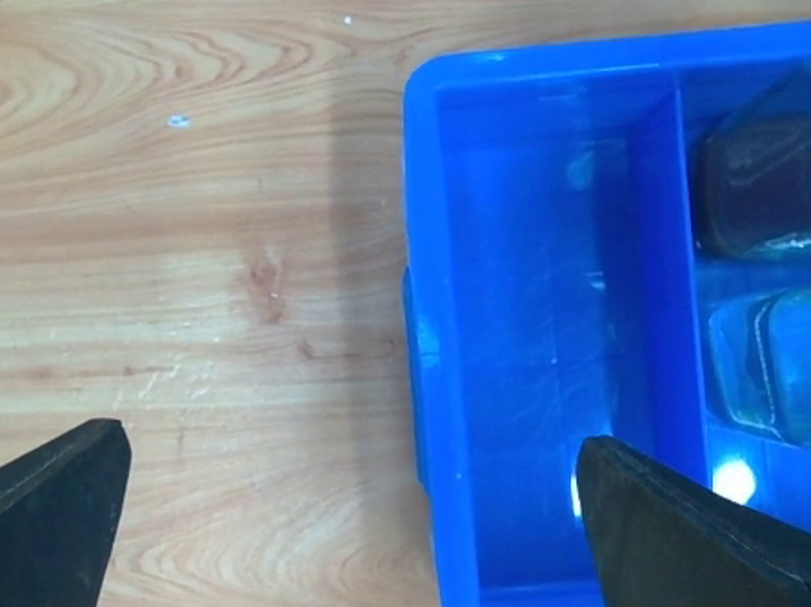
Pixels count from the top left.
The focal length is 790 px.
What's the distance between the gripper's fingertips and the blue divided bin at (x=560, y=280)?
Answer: Approximately 195 millimetres.
